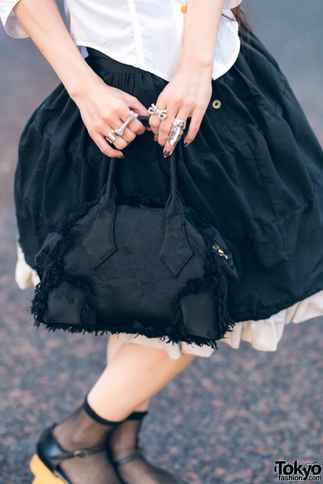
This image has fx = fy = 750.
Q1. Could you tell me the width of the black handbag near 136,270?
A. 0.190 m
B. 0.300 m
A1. B. 0.300 m

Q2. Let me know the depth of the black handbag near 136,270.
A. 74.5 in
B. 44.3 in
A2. B. 44.3 in

